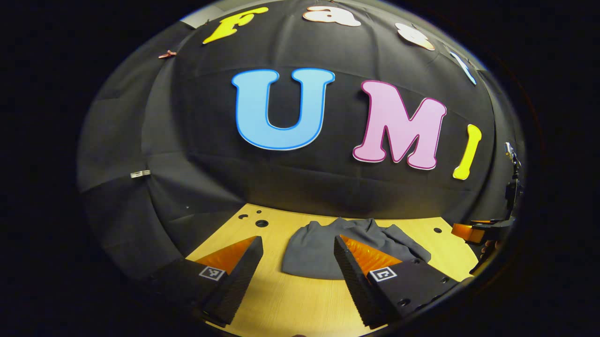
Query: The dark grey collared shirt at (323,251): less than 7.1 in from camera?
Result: No
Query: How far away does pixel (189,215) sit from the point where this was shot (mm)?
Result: About 554 mm
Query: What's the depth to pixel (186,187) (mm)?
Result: About 543 mm
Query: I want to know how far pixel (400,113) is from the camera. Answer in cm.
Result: About 36.6 cm
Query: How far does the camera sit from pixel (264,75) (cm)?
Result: About 38.6 cm
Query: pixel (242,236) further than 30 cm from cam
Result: Yes
